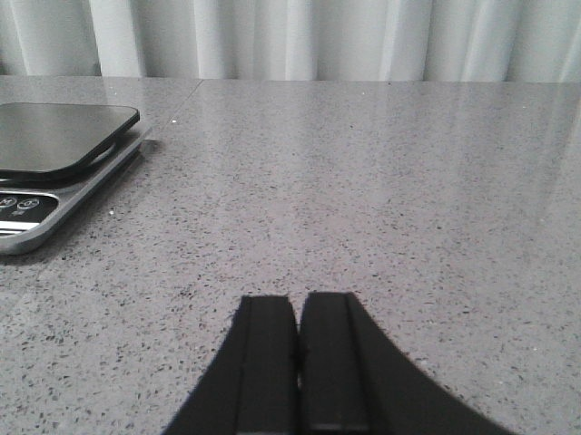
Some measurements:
Of the two, the surface at (312, 417) and the surface at (310, 249), which is closest to the camera? Use a full sentence.
When the surface at (312, 417) and the surface at (310, 249) are compared by distance to the camera, the closer is the surface at (312, 417).

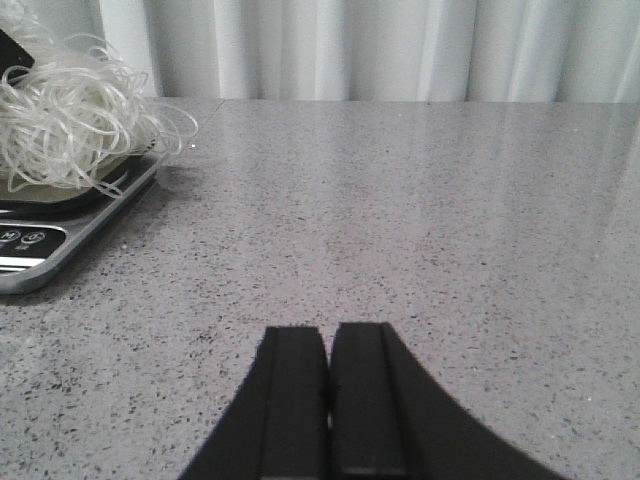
Of the two, the surface at (327, 260) and the surface at (252, 146), which is closest to the camera? Use a full sentence.
When the surface at (327, 260) and the surface at (252, 146) are compared by distance to the camera, the closer is the surface at (327, 260).

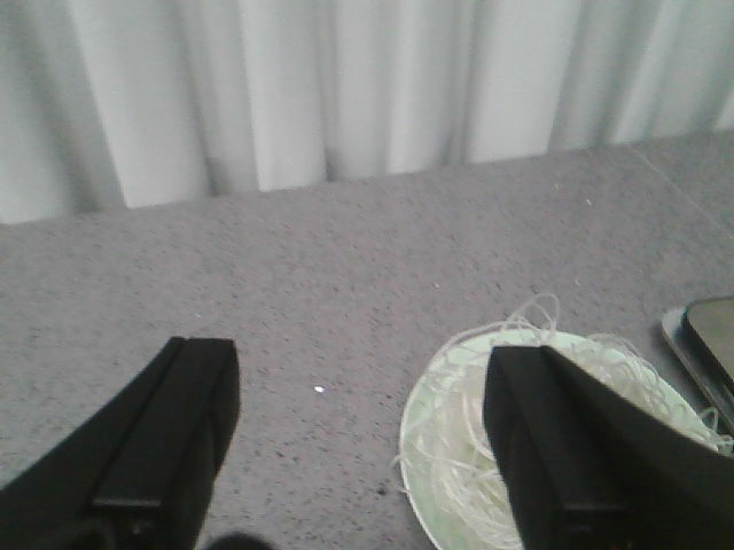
Of the two, the surface at (248, 380) and the surface at (146, 128), which is closest to the camera? Use a full sentence.
When the surface at (248, 380) and the surface at (146, 128) are compared by distance to the camera, the closer is the surface at (248, 380).

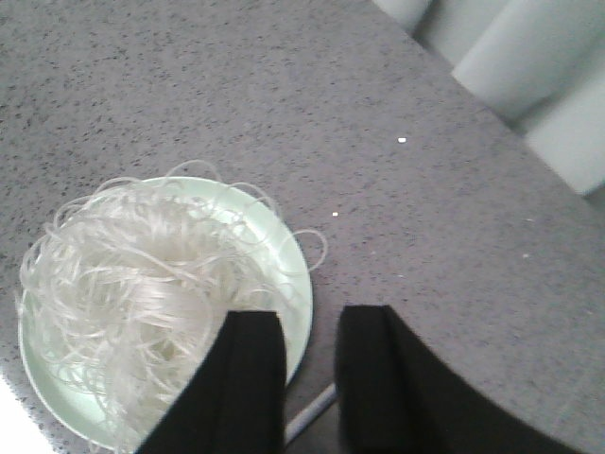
Of the two, the surface at (592, 320) and the surface at (124, 336), which is closest to the camera? Use a full sentence.
When the surface at (592, 320) and the surface at (124, 336) are compared by distance to the camera, the closer is the surface at (124, 336).

